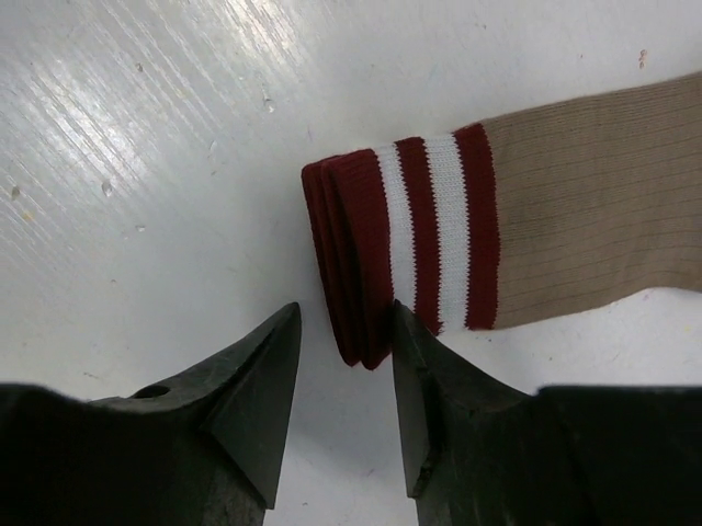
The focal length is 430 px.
### Operator question: is the sock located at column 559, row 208 to the gripper's left in this view?
no

### Is my end effector aligned on the tan fabric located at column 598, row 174 inside 4 cm?
no

### Along the gripper's pointing direction, how far is the fingertip plane from the tan fabric? (Unit: centimetres)
about 4.5 cm

### if the hand moves 2 cm straight ahead, does it still fall short of the sock
yes

